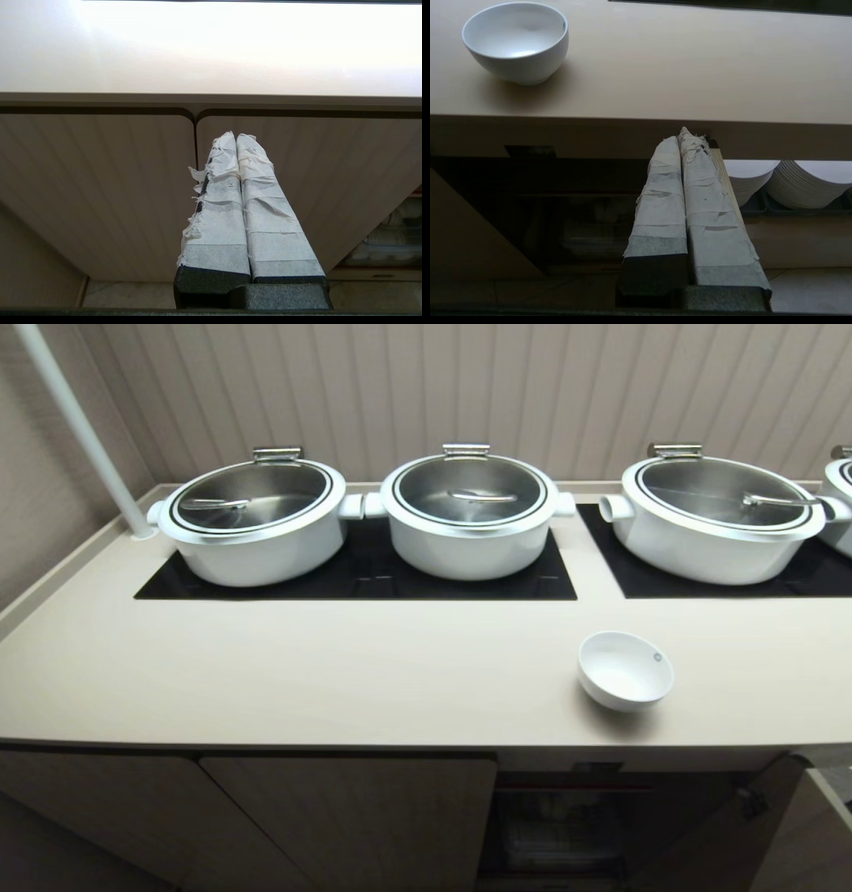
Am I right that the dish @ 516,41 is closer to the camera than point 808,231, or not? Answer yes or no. yes
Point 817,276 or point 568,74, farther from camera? point 817,276
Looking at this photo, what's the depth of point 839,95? 379 mm
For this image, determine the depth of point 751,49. 418 mm
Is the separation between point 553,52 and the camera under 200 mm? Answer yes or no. no
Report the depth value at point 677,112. 339 mm
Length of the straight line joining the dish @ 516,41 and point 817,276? 1370 mm
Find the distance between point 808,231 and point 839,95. 574 mm
